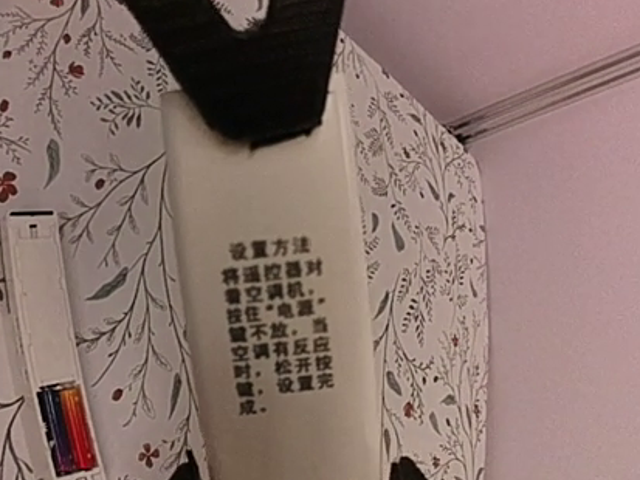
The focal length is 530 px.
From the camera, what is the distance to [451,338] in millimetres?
576

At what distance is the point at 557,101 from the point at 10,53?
683mm

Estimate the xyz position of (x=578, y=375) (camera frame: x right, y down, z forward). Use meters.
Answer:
(0.301, 0.159, 0.552)

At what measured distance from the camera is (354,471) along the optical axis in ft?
0.261

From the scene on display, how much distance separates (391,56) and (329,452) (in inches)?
26.54

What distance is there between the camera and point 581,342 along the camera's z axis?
0.565 meters

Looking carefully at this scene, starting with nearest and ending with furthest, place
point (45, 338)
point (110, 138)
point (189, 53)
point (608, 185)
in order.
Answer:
1. point (189, 53)
2. point (45, 338)
3. point (110, 138)
4. point (608, 185)

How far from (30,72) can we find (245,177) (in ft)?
0.932

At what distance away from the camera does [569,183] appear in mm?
651

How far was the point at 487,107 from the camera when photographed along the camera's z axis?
0.758m

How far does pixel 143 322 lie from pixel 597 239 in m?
0.540

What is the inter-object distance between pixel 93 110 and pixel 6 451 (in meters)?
0.214

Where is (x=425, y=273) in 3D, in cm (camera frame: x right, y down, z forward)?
(11.4, 3.6, 56.5)

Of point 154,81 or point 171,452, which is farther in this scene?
point 154,81

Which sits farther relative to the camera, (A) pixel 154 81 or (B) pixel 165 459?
(A) pixel 154 81

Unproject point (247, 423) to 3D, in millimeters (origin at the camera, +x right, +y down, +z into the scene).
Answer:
(-11, 28, 78)

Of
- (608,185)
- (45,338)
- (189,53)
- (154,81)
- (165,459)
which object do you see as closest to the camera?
(189,53)

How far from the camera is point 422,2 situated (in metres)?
0.594

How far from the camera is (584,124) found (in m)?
0.660

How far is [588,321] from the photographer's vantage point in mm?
569

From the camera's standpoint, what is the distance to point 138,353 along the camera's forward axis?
0.300 m

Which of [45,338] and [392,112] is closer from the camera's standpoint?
[45,338]

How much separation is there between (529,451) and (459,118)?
49.4cm
